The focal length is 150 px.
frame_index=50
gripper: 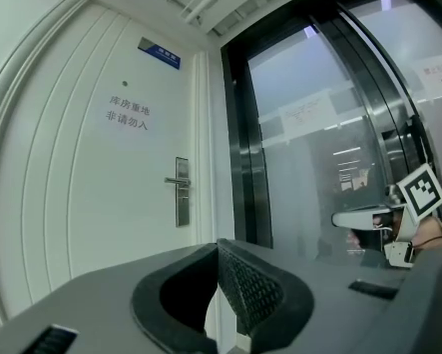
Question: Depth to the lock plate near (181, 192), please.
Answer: Approximately 70.4 centimeters.

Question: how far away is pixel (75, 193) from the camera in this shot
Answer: Approximately 38.4 centimeters.

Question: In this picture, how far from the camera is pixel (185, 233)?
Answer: Approximately 69.3 centimeters.

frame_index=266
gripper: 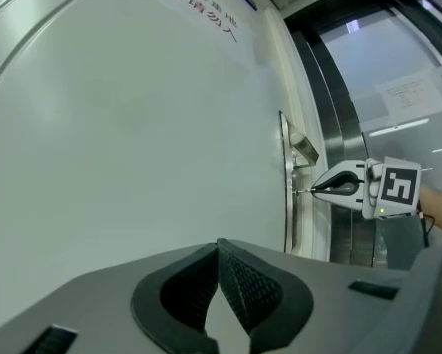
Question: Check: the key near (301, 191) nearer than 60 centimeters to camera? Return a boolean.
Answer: True

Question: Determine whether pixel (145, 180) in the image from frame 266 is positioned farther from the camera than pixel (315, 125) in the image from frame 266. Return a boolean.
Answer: False

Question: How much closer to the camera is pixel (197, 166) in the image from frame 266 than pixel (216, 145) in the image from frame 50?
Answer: 75.3 centimeters.

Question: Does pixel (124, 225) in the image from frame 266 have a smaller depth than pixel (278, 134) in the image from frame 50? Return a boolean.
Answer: True

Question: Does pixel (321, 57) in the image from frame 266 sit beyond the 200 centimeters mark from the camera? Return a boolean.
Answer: False

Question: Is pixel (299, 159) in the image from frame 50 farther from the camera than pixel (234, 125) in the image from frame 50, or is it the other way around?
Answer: Pixel (234, 125) in the image from frame 50.

